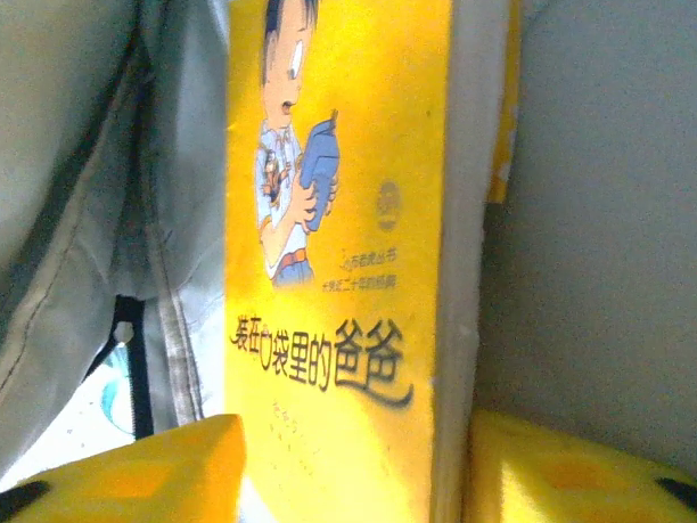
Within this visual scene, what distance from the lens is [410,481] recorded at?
8.1 centimetres

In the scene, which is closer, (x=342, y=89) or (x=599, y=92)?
(x=599, y=92)

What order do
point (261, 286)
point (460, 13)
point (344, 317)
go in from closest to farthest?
point (460, 13), point (344, 317), point (261, 286)

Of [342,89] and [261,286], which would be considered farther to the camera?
[261,286]

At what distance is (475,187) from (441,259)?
1.4cm

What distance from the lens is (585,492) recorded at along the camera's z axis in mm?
61

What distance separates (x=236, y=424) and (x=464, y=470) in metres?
0.045

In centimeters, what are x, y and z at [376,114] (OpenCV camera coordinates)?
(0.6, -2.9, 8.8)

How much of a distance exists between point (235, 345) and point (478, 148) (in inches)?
3.97

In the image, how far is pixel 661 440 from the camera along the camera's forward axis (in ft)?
0.225

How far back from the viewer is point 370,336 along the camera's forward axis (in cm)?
9.0

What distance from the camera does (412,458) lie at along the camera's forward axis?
0.080 m

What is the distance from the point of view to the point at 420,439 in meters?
0.079

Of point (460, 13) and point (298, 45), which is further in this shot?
point (298, 45)

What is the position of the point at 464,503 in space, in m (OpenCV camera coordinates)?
(0.022, 0.046, 0.083)

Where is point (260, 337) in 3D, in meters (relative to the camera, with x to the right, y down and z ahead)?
(-0.026, 0.022, 0.129)

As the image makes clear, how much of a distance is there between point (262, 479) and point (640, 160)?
11.7cm

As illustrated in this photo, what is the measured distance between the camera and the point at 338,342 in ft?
0.322

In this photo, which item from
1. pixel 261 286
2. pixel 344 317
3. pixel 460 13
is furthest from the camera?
pixel 261 286

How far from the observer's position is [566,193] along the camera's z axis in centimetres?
7.9

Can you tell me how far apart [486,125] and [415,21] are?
0.075ft

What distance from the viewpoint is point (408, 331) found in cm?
8.1

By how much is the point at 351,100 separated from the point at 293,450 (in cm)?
8.5
